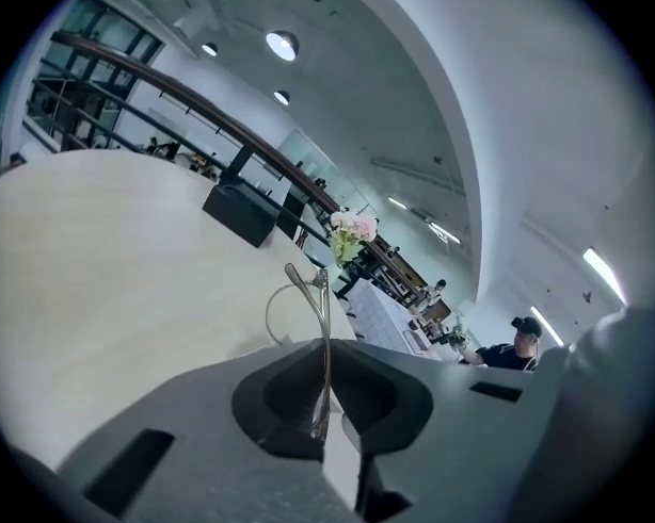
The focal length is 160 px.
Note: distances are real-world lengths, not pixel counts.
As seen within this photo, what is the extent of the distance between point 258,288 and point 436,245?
18.655 feet

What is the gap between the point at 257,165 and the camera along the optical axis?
469.7 centimetres

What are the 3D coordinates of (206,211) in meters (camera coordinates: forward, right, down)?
(0.374, -0.336, -0.140)

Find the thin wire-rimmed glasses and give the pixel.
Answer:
[323,310]

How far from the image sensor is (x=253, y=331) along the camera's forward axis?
0.874 feet

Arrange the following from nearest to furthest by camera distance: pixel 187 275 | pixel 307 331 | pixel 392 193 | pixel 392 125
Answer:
pixel 187 275 < pixel 307 331 < pixel 392 125 < pixel 392 193

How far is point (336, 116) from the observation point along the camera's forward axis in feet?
12.595

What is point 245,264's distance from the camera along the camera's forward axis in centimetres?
37.6

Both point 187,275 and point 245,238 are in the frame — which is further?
point 245,238

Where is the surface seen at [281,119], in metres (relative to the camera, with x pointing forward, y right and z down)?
(3.890, -1.412, -4.385)

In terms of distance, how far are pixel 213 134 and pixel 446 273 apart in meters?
7.974

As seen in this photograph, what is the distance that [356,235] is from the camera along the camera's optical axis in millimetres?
455

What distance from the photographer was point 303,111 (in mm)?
3667

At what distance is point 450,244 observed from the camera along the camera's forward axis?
442.3cm

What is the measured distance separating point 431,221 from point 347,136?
12.387ft

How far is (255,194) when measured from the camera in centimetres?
55.1

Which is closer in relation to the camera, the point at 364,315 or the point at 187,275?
the point at 187,275

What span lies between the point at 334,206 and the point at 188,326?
93.2 cm
